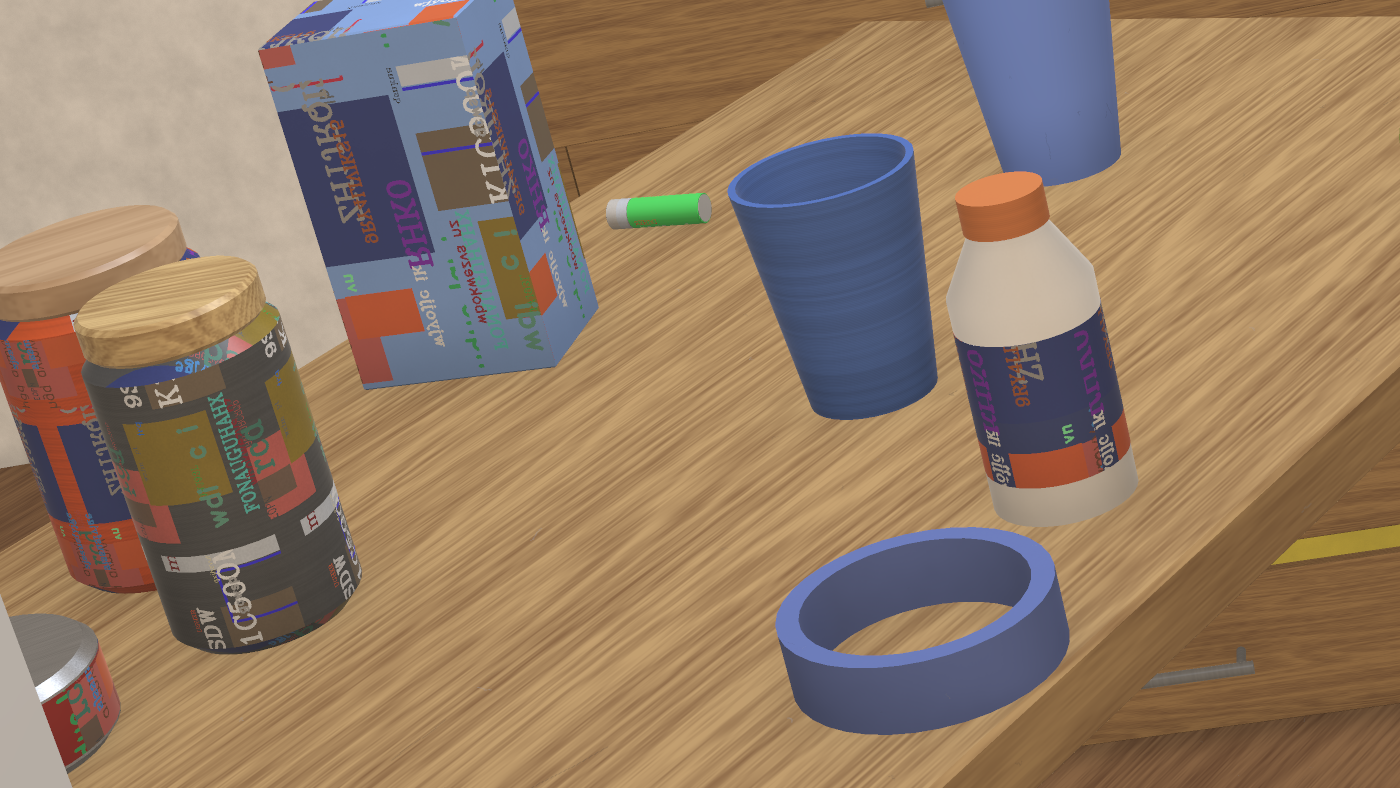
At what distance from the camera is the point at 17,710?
785mm

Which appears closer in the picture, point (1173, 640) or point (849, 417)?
point (1173, 640)

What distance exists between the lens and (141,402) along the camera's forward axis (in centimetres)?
108.2

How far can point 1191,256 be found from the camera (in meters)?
1.252

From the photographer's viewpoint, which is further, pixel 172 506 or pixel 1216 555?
pixel 172 506

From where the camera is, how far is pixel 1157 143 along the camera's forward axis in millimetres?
1385

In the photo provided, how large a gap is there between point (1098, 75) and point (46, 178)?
2546 millimetres

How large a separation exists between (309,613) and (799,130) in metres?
0.500

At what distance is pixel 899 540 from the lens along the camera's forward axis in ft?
3.352

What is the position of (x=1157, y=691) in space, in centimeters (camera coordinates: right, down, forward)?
(38.0, 24.7, 255.5)

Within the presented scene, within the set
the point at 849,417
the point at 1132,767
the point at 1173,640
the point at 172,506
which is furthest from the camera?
the point at 1132,767

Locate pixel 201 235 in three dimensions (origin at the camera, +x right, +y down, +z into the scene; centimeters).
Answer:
(-60.1, -19.1, 370.5)

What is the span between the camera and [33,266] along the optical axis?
46.11 inches

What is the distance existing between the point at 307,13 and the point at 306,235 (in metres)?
2.383

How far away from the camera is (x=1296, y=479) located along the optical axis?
106.3cm

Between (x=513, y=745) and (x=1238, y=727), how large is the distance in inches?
65.21

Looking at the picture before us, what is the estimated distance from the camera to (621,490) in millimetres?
1177

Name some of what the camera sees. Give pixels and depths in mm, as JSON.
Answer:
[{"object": "bottle", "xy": [1036, 360], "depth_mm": 1033}]
